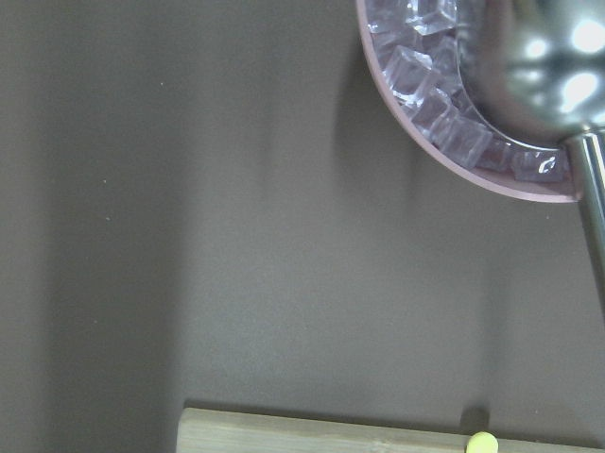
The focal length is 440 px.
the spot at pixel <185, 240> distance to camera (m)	0.302
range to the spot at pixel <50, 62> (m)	0.280
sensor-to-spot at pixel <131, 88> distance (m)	0.284
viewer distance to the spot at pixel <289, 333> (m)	0.316
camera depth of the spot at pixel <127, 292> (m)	0.307
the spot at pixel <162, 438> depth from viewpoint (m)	0.326
